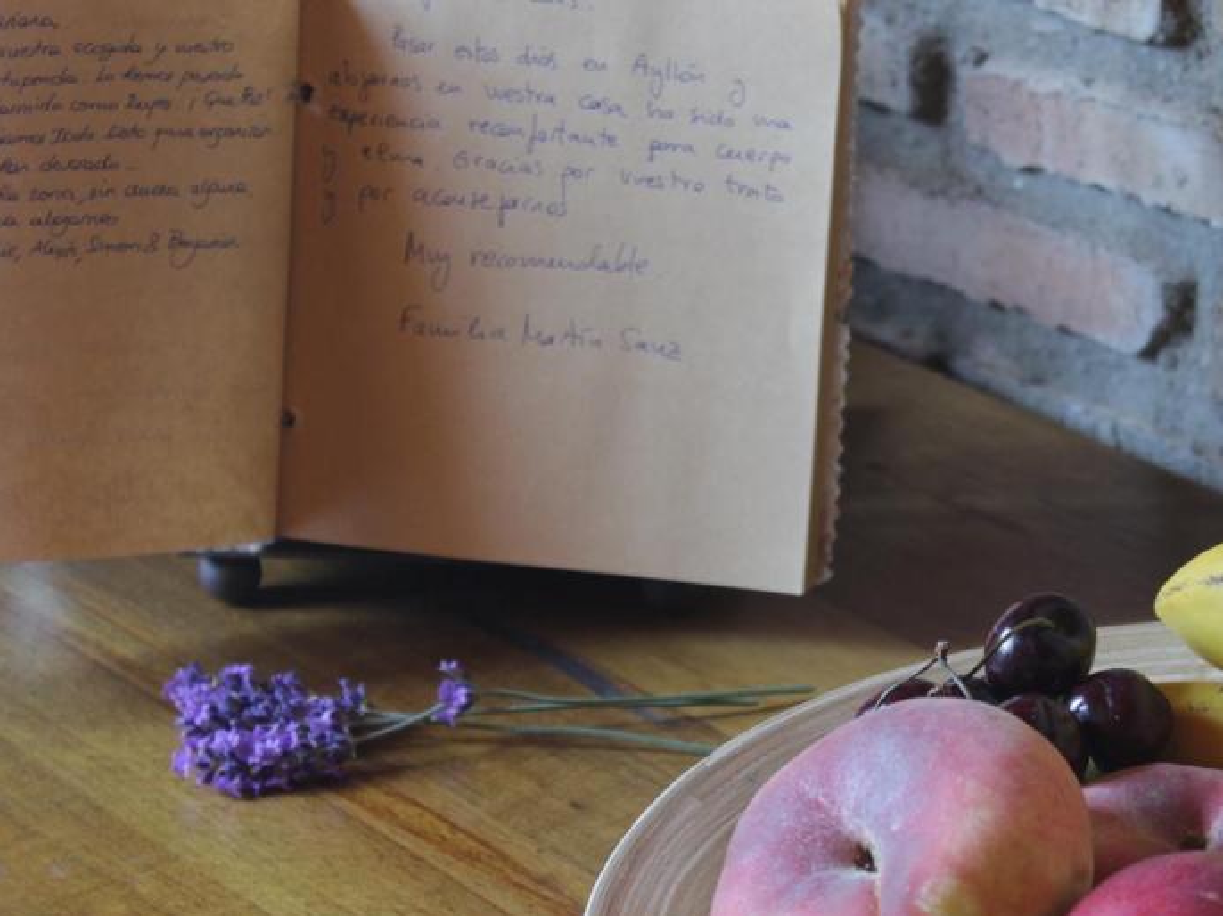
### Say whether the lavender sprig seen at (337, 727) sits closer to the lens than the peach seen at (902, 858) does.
no

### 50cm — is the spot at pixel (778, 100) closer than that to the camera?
no

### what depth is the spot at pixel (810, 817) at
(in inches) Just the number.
30.5

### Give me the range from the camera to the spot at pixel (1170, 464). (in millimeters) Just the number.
1207

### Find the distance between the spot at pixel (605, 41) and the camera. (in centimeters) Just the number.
100.5

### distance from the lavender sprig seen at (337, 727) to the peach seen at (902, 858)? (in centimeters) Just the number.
26.3

